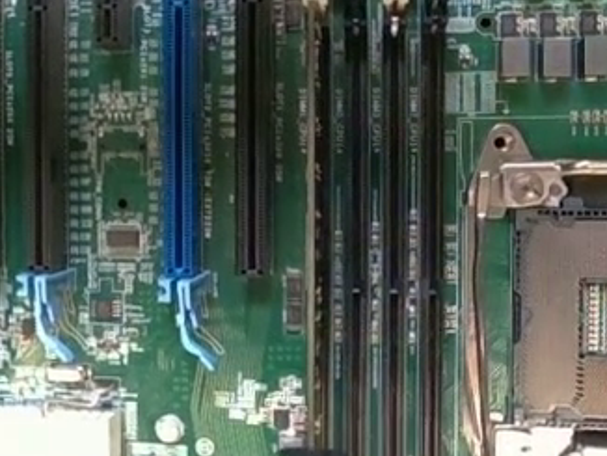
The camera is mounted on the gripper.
In three-dimensional space, how far apart are pixel column 101, row 47 and pixel column 455, row 378? 5.4 in
Estimate the distance from the camera to pixel column 423, row 332. 8.1 in
Measure how far pixel column 423, row 332 and pixel column 157, row 99 are from each other. 3.9 in
